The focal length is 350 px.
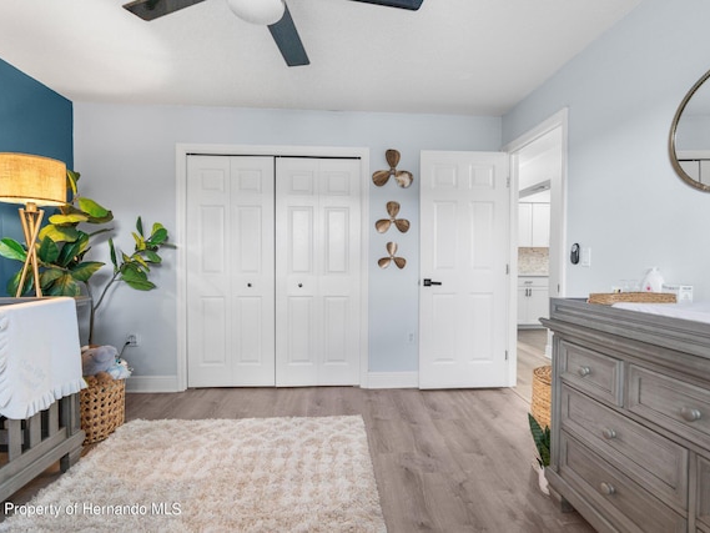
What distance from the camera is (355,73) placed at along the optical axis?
254cm

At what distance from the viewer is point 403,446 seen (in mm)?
2239

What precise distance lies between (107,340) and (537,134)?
4017mm

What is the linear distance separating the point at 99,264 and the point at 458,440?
2904mm

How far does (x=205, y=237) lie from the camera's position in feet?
10.4

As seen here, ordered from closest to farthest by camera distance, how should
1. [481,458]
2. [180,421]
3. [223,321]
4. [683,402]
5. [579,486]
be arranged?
[683,402], [579,486], [481,458], [180,421], [223,321]

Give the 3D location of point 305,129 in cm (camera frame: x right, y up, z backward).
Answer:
(-46, 126, -319)

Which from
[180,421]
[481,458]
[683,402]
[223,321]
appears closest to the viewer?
[683,402]

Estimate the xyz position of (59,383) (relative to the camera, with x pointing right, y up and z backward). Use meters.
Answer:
(-1.51, -0.60, -1.77)

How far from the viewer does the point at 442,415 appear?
2694 millimetres

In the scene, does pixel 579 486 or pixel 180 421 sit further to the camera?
pixel 180 421

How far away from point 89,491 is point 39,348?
2.50 feet

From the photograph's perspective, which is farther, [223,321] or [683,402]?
[223,321]

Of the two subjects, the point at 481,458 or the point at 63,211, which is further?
the point at 63,211

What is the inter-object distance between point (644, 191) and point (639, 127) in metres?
0.33

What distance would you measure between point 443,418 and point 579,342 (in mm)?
1446

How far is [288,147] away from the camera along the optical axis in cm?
317

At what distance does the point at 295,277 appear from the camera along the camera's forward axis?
3226 mm

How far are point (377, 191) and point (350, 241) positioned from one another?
528 millimetres

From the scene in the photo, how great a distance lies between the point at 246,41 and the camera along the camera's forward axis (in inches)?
85.9

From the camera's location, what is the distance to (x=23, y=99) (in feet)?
8.41

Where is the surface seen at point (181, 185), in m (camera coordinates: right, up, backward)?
(-1.56, 0.73, -3.13)

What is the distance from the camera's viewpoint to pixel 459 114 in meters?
3.29
